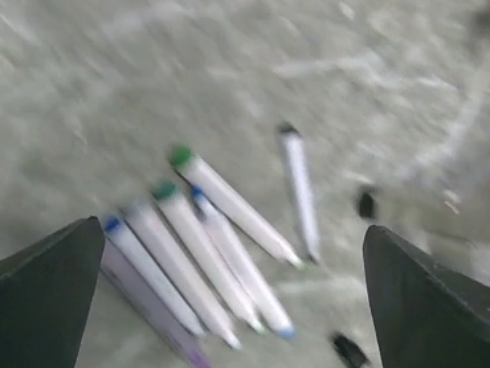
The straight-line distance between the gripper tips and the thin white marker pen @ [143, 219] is 4.2 inches.
